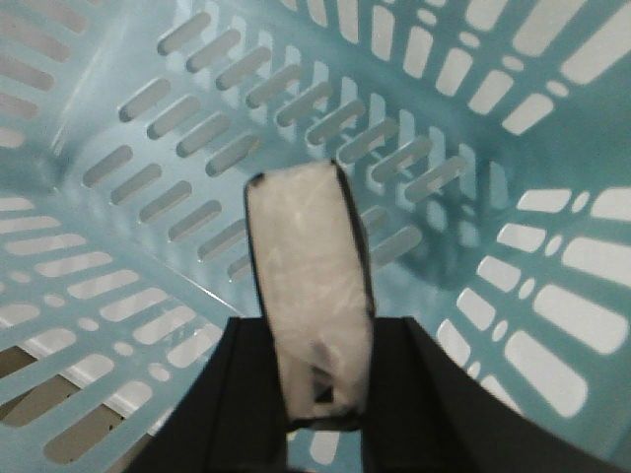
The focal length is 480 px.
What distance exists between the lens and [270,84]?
288 mm

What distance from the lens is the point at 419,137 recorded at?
0.273 metres

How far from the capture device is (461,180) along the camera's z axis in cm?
27.2

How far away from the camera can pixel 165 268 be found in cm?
29.5

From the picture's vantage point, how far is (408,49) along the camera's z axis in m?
0.229

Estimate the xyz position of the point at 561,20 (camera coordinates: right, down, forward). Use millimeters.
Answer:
(77, -64, 152)

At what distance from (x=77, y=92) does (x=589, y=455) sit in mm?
315

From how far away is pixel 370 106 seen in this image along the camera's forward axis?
0.276 metres

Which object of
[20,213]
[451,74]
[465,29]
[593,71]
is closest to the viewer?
[593,71]

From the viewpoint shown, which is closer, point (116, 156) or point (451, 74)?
point (451, 74)

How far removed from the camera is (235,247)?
0.290m

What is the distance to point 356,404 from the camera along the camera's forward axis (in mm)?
87

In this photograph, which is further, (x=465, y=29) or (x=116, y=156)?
(x=116, y=156)

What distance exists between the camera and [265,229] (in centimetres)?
9.2

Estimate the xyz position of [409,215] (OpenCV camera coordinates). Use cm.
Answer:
(5.5, -0.6, 27.4)

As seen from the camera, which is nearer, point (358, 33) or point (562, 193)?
point (562, 193)

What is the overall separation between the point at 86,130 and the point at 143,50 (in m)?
0.061

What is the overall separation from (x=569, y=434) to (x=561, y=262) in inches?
2.75

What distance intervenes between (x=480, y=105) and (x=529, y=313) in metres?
0.112

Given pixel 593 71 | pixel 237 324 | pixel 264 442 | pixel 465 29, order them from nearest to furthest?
pixel 264 442
pixel 237 324
pixel 593 71
pixel 465 29

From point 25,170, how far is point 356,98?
202 millimetres

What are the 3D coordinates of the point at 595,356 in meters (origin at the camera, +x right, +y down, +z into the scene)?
(0.074, 0.034, 0.128)

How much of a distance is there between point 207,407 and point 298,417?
0.65 inches
